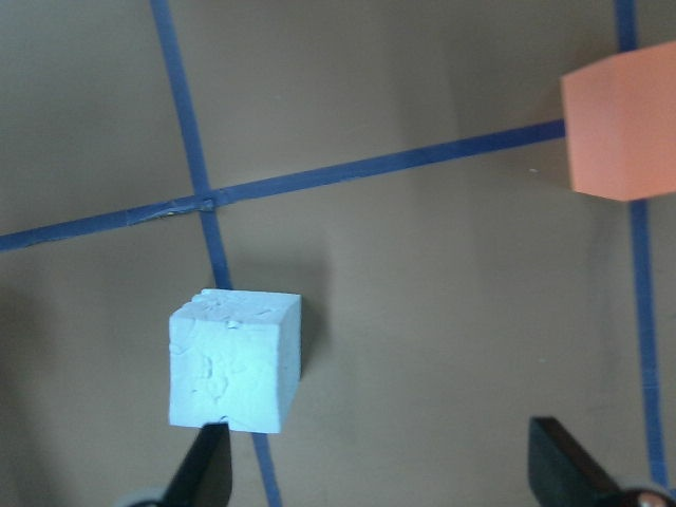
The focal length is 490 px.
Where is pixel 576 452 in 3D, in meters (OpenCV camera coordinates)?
(0.059, 0.049, 0.122)

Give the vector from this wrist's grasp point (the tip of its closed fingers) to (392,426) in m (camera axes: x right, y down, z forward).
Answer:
(0.021, 0.051, 0.148)

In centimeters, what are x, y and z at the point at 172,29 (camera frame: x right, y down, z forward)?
(-9.3, -12.5, 27.2)

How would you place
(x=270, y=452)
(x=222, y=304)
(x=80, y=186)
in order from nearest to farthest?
(x=222, y=304), (x=80, y=186), (x=270, y=452)

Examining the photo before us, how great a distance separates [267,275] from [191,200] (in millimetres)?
63

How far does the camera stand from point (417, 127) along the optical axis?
0.889 ft

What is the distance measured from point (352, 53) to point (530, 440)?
21.0cm

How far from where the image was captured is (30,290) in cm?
31.2

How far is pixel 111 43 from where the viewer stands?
10.90 inches

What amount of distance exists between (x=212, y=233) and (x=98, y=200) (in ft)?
0.237

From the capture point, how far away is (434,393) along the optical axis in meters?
0.301

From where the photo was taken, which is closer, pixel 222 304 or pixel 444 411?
pixel 222 304

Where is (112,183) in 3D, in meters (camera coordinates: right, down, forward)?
(-0.136, -0.042, 0.293)

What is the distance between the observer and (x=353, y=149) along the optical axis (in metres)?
0.276

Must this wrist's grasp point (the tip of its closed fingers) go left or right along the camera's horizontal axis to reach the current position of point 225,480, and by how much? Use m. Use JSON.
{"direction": "left", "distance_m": 0.044}

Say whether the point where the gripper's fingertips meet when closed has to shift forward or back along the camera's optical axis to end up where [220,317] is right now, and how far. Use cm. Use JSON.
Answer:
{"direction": "forward", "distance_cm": 8.7}

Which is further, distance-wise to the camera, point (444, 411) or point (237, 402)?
point (444, 411)

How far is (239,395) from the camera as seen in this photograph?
24.8 cm

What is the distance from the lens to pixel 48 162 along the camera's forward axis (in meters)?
0.294

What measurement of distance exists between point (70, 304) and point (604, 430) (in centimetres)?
34.0

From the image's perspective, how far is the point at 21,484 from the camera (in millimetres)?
342

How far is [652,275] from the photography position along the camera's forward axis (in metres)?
0.276

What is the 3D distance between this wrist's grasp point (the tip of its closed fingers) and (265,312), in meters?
0.114

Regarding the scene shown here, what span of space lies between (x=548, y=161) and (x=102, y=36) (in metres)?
0.258

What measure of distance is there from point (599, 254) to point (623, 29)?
4.67 inches

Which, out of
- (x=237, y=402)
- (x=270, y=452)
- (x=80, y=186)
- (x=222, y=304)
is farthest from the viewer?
(x=270, y=452)

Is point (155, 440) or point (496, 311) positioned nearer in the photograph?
point (496, 311)
